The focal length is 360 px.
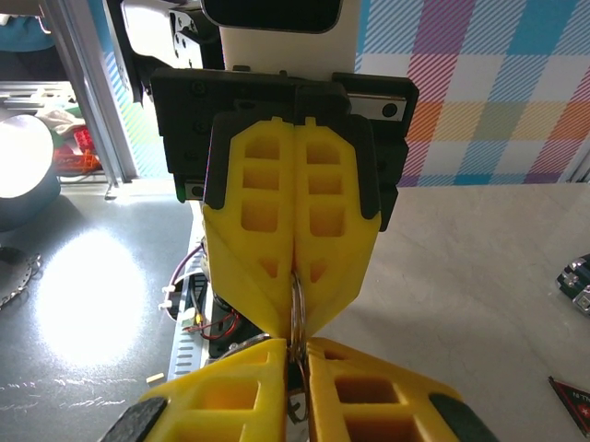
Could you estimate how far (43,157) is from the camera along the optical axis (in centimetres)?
57.6

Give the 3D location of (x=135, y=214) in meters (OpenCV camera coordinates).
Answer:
(-0.289, -0.015, 0.671)

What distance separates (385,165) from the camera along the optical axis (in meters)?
0.155

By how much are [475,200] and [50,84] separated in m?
1.182

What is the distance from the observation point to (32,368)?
17.82 inches

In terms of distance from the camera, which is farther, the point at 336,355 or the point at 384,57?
the point at 384,57

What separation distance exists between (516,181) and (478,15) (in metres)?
0.424

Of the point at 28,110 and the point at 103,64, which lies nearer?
the point at 103,64

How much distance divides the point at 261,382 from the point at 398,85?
0.123m

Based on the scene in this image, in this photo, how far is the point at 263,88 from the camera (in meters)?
0.131

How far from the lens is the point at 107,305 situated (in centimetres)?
52.6

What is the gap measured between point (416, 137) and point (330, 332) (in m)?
0.456

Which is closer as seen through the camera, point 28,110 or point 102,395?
point 102,395

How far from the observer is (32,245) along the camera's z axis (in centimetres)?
60.5

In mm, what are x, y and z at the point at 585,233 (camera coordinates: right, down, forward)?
(550, 21, 668)

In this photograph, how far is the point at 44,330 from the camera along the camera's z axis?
0.492 metres

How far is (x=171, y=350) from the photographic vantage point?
1.568 ft
